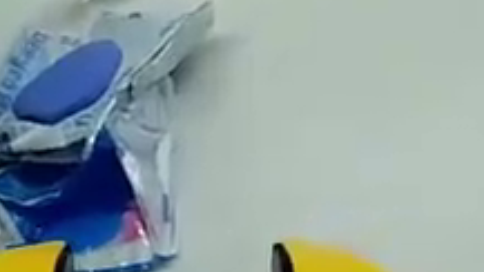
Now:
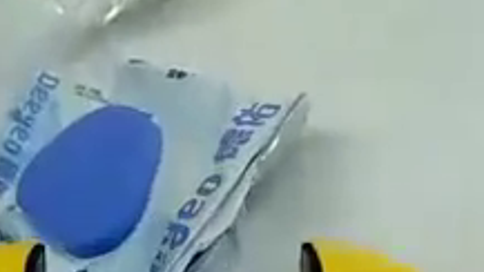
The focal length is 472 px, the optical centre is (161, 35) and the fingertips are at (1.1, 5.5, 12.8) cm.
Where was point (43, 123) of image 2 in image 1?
[34, 65]
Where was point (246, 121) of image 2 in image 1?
[175, 24]
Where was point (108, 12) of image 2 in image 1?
out of view
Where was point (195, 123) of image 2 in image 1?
[145, 39]
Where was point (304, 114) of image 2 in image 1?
[210, 15]
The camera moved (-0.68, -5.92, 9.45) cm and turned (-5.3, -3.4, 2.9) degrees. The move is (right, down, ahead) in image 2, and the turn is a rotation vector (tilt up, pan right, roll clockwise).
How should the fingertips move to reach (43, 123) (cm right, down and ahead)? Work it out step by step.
In image 1: (34, 65)
Lens distortion: small
Without the rotation = (34, 65) rotated by (5.3, 3.4, -2.9) degrees = (64, 27)
Parallax in y = 27 - 123 = -96 px
Pixels from centre = 27 - 35 = -8 px
Depth = (focal length * move down - pixels from centre * move ahead) / parallax = (472 * (-5.92) - (-8) * 9.45) / (-96) = (-2794.24 - (-75.6)) / (-96) = -2718.64 / (-96) = 28.3 cm
Right of the camera ~ -7.3 cm
Down from the camera ~ 5.5 cm
Offset = (right, down, depth) - fingertips = (-7.3, 5.5, 28.3) - (1.1, 5.5, 12.8) = (-8.4, 0.0, 15.5) cm
Between the fingers? no
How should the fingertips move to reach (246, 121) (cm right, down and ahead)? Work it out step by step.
In image 1: (175, 24)
Lens distortion: small
Without the rotation = (175, 24) rotated by (5.3, 3.4, -2.9) degrees = (202, -21)
Parallax in y = -21 - 121 = -142 px
Pixels from centre = -21 - 35 = -56 px
Depth = (focal length * move down - pixels from centre * move ahead) / parallax = (472 * (-5.92) - (-56) * 9.45) / (-142) = (-2794.24 - (-529.2)) / (-142) = -2265.04 / (-142) = 16.0 cm
Right of the camera = (x - centre x) * depth / focal length = (246 - 161) * 16.0 / 472 = 2.9 cm
Down from the camera = (y - centre y) * depth / focal length = (121 - 35) * 16.0 / 472 = 2.9 cm
Offset = (right, down, depth) - fingertips = (2.9, 2.9, 16.0) - (1.1, 5.5, 12.8) = (1.8, -2.6, 3.2) cm
Between the fingers? no
